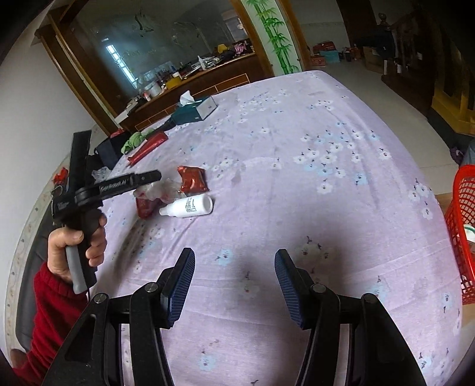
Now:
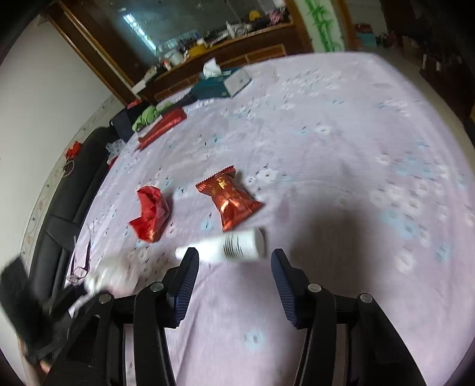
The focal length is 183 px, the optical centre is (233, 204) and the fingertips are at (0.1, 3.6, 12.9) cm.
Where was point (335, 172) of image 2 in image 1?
[269, 152]
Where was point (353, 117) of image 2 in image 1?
[288, 118]
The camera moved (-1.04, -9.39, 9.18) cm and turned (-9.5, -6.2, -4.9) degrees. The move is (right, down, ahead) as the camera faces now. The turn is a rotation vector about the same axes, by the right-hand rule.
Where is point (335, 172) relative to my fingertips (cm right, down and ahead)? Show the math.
Same point in image 1: (269, 152)
Lens distortion: large, but it has little effect on this depth
Without the rotation = (269, 152) rotated by (9.5, 6.2, 4.9) degrees = (299, 120)
Shift in y = 120 - 172 = -52 px
Pixels from centre = 120 - 204 = -84 px
Depth = (focal length * move down - pixels from centre * move ahead) / shift = (183 * (-9.39) - (-84) * 9.18) / (-52) = (-1718.37 - (-771.12)) / (-52) = -947.25 / (-52) = 18.2 cm
Right of the camera ~ 11.5 cm
Down from the camera ~ -3.6 cm
Offset = (right, down, depth) - fingertips = (11.5, -3.6, 18.2) - (0.1, 3.6, 12.9) = (11.4, -7.2, 5.3) cm
Between the fingers? no
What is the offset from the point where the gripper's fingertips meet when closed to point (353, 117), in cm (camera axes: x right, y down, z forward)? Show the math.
Same point in image 1: (288, 118)
Lens distortion: too large to triangulate
Depth ~ 20.7 cm
Right of the camera ~ 17.8 cm
Down from the camera ~ -13.1 cm
Offset = (right, down, depth) - fingertips = (17.8, -13.1, 20.7) - (0.1, 3.6, 12.9) = (17.7, -16.7, 7.8) cm
Between the fingers? no
